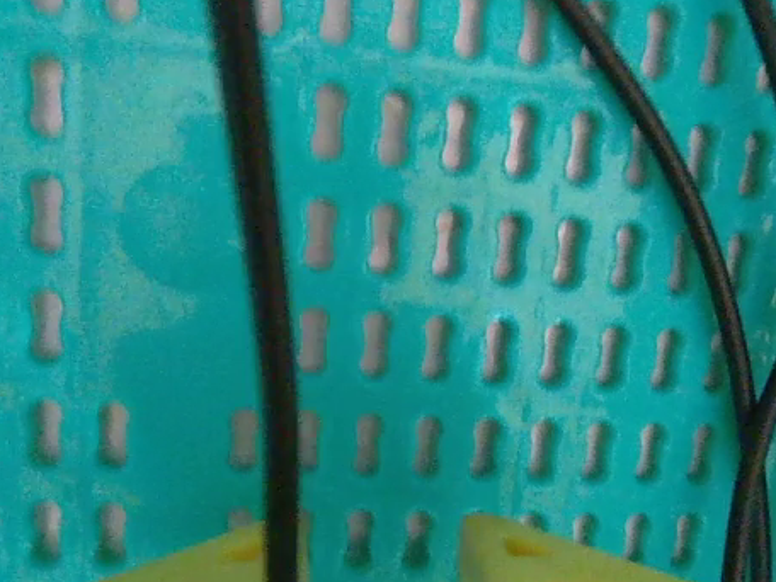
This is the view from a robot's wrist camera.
[request] sideways and vertical correction to aim the gripper at the teal basket at x=43, y=427? [m] Just the number. Positive means right and down.
[reply] [-0.047, -0.016]
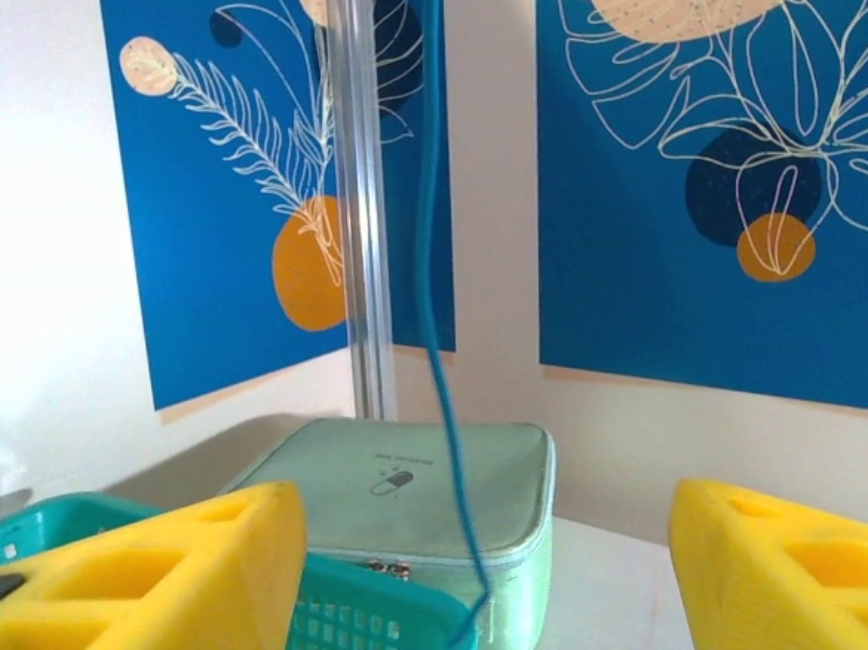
[request] sideways and vertical correction to aim the gripper at the teal basket at x=350, y=606? [m] Just the number. Use signs: + is right and down.
[reply] [-0.072, +0.223]
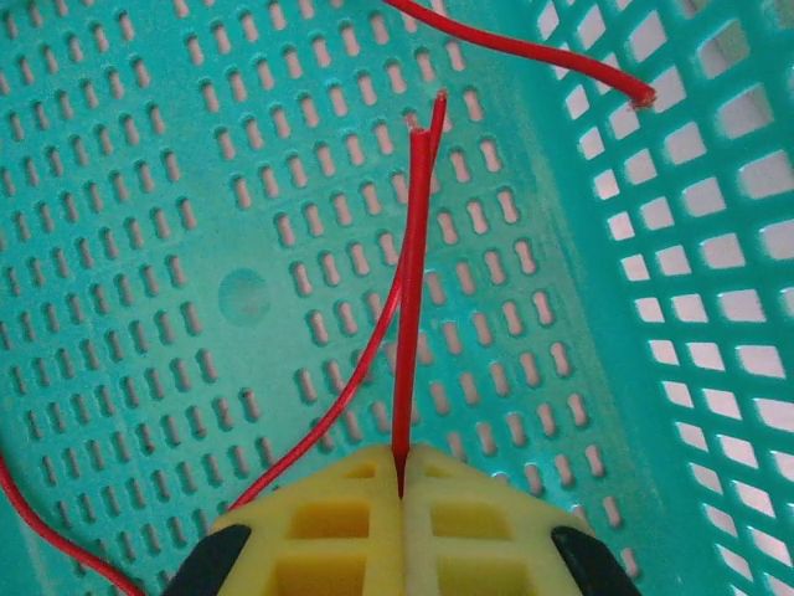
[request] sideways and vertical correction to aim the gripper at the teal basket at x=205, y=154? [m] Just the number. Positive means right and down.
[reply] [-0.059, -0.045]
